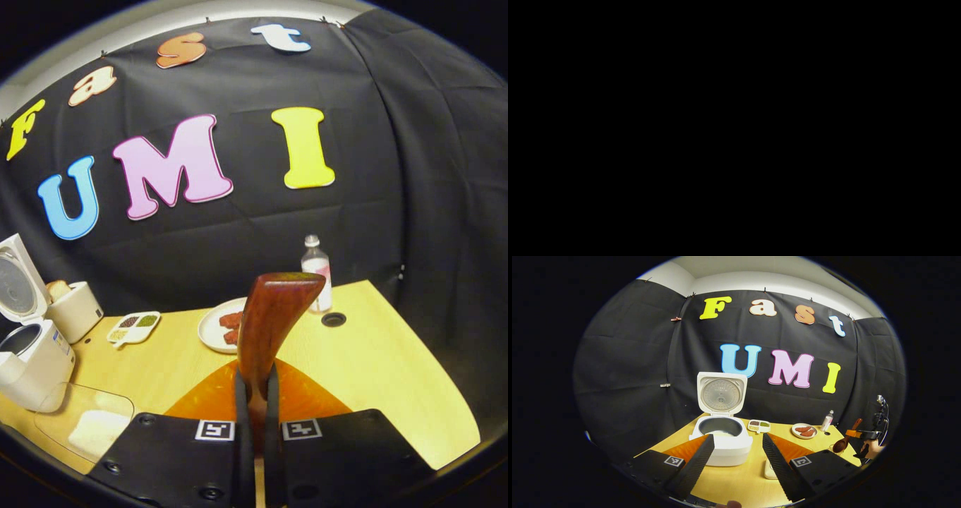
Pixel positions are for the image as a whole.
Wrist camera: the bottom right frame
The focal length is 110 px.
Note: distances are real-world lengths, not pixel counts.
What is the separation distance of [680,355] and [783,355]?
2.928 ft

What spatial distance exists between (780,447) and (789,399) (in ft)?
2.72

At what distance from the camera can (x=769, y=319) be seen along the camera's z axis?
75.1 cm

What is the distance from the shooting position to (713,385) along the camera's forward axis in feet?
1.74

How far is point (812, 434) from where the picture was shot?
564 millimetres

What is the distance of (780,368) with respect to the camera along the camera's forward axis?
80.8cm

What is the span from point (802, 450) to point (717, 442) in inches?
12.54

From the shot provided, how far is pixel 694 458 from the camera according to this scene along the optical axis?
0.250ft

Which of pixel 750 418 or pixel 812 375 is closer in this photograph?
pixel 812 375

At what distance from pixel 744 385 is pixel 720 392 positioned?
13.0 centimetres

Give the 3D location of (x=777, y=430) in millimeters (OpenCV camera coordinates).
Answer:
(291, 376, 709)

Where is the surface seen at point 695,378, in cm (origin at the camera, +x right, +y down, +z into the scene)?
(-37.2, -6.4, 95.2)

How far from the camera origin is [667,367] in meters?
0.89

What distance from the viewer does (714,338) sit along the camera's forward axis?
0.86 m

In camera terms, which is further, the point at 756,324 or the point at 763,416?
the point at 763,416

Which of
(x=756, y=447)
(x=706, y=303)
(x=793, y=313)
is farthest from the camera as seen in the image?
(x=706, y=303)

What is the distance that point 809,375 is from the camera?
2.491ft
